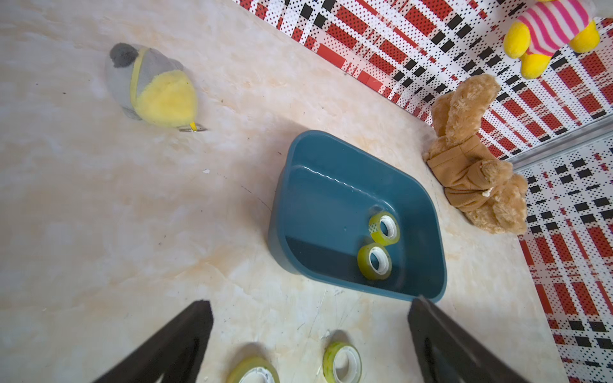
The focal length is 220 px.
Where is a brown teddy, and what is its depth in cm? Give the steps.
Pixel: (484, 189)
Edges: (453, 92), (492, 233)
Size in the image = sqrt((492 - 453)**2 + (233 - 92)**2) = 146 px
True size ~ 28.2 cm
Depth = focal length * true size / size in the image = 220 * 28.2 / 146 = 42.5 cm
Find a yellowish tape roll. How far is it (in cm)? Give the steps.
Pixel: (341, 363)
Edges: (322, 362), (361, 362)
Size in the image = 361 - 322 = 39 px
True size ~ 4.3 cm
Depth = focal length * true size / size in the image = 220 * 4.3 / 39 = 24.3 cm
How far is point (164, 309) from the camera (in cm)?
18.5
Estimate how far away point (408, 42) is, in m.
0.46
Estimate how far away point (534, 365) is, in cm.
42.4
